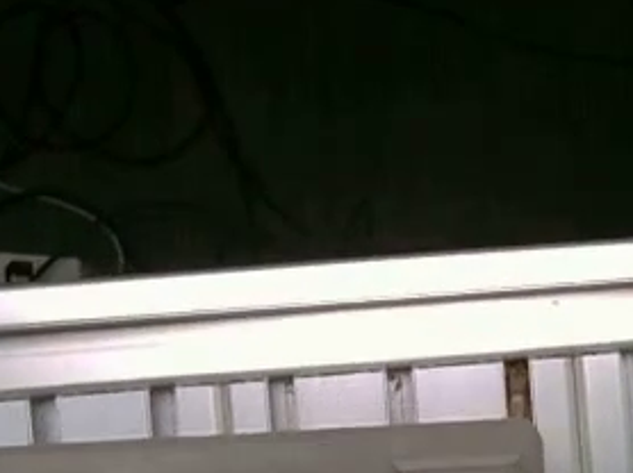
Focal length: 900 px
From the camera's point of view, is pixel 370,89 or pixel 308,267 farther away? Use a full sentence.
In terms of distance to the camera, between pixel 308,267 and pixel 370,89 the larger belongs to pixel 370,89.

From where the camera is, is pixel 190,253 the more distant one compared to the bright rail located at 465,305?
yes

Need to know the nearer one: pixel 308,110 or pixel 495,378. Use a full sentence.
From the camera's viewpoint, the closer of pixel 308,110 and pixel 495,378 is pixel 495,378.

Please tell me the depth of pixel 297,192 as seen from the camera. Use a full sentence.
As far as I can tell, pixel 297,192 is 117.3 centimeters from the camera.

Please tell me the depth of pixel 354,144 as seen from the camera. Use a full sentence.
In this image, the depth of pixel 354,144 is roughly 117.2 centimeters.

How far apart, point to point, are pixel 297,192 and the bright rail located at 465,305? Reply in plain English.
Straight-line distance, pixel 297,192 to the bright rail located at 465,305: 87.7 centimeters.

Let me check the distance from pixel 308,110 to pixel 354,144. Use a full sentence.
The distance separating pixel 308,110 and pixel 354,144 is roughly 7.2 centimeters.

